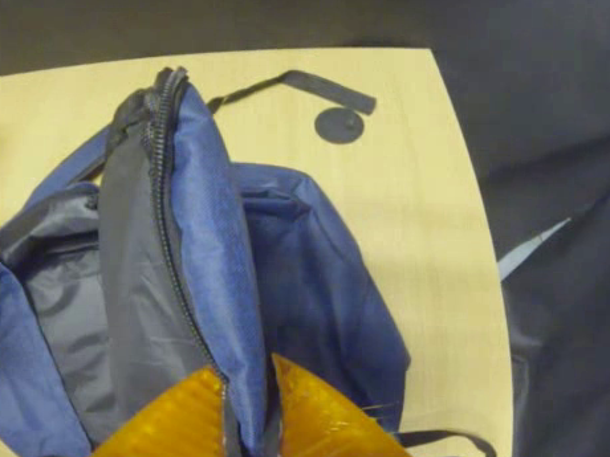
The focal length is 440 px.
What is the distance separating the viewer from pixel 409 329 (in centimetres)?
38.5

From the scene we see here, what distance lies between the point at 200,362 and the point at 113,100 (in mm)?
516

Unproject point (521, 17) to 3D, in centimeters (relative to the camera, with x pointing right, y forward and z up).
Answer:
(28.7, 44.7, 29.3)

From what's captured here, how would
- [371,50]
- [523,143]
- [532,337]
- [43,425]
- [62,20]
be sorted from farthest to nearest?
1. [532,337]
2. [523,143]
3. [371,50]
4. [62,20]
5. [43,425]

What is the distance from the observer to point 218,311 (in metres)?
0.12

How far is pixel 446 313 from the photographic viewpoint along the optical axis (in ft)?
1.28

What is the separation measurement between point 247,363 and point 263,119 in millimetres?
430

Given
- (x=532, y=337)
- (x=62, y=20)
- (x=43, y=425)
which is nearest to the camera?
(x=43, y=425)

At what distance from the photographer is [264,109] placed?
50.9 centimetres

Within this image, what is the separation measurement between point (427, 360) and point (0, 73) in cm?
77.1

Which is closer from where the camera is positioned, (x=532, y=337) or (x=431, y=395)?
(x=431, y=395)

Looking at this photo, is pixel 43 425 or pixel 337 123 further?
pixel 337 123

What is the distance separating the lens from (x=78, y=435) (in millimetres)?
316

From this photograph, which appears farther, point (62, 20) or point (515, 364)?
point (515, 364)

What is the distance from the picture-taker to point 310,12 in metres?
0.49

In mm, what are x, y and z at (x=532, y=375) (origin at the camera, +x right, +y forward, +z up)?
(543, 873, -390)

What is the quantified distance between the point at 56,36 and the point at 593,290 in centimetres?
105.0

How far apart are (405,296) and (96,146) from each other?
1.282 feet

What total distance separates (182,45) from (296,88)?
18.0 cm

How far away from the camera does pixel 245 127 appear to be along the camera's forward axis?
0.50 meters

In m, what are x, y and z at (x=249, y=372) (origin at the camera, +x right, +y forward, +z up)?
(-0.014, 0.116, -0.046)

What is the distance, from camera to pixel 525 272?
90.9 centimetres

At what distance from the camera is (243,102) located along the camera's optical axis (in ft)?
1.69
